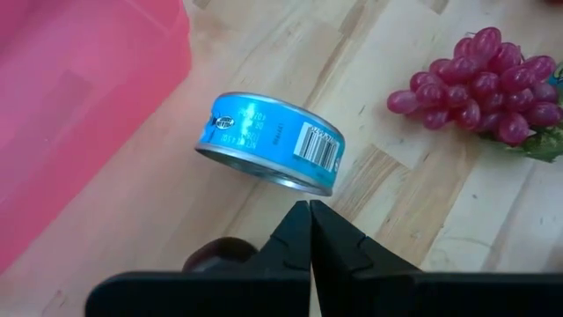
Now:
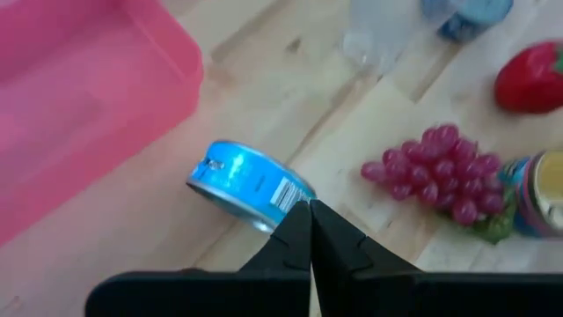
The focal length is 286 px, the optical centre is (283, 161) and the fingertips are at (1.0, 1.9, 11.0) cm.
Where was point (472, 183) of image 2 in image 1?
[521, 94]
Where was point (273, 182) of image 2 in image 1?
[293, 131]
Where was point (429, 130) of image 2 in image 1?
[463, 41]
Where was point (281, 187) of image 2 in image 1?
[303, 134]
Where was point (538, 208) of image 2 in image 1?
out of view
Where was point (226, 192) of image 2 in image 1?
[241, 151]
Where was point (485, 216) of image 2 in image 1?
[534, 131]
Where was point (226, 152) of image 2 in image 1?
[233, 106]
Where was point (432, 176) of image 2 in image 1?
[472, 95]
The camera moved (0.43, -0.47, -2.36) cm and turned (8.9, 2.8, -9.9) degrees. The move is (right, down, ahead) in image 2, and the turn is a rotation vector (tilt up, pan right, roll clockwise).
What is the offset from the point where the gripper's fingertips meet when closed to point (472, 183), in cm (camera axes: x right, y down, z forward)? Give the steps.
Match in image 1: (521, 94)
Lens distortion: small
With the camera's turn undone = (521, 94) rotated by (-8.9, -2.8, 9.9) degrees = (499, 179)
Shift in x = 499 - 472 = 27 px
Pixels from centre = 499 - 283 = 216 px
Depth = (focal length * move right - pixels from centre * move ahead) / shift = (286 * 0.43 - 216 * (-2.36)) / 27 = (122.98 - (-509.76)) / 27 = 632.74 / 27 = 23.4 cm
Right of the camera ≈ 15.7 cm
Down from the camera ≈ 1.9 cm
Offset = (right, down, depth) - fingertips = (15.7, 1.9, 23.4) - (1.0, 1.9, 11.0) = (14.7, 0.0, 12.4) cm
Between the fingers? no
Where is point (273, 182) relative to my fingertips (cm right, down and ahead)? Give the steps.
Match in image 1: (293, 131)
Lens distortion: small
With the camera's turn undone = (293, 131) rotated by (-8.9, -2.8, 9.9) degrees = (280, 176)
Shift in x = 280 - 273 = 7 px, too small to triangulate
Estimated depth ≈ 15.9 cm
Right of the camera = (x - centre x) * depth / focal length = (273 - 283) * 15.9 / 286 = -0.6 cm
Down from the camera = (y - centre y) * depth / focal length = (182 - 161) * 15.9 / 286 = 1.2 cm
Offset = (right, down, depth) - fingertips = (-0.6, 1.2, 15.9) - (1.0, 1.9, 11.0) = (-1.6, -0.7, 4.9) cm
Between the fingers? no
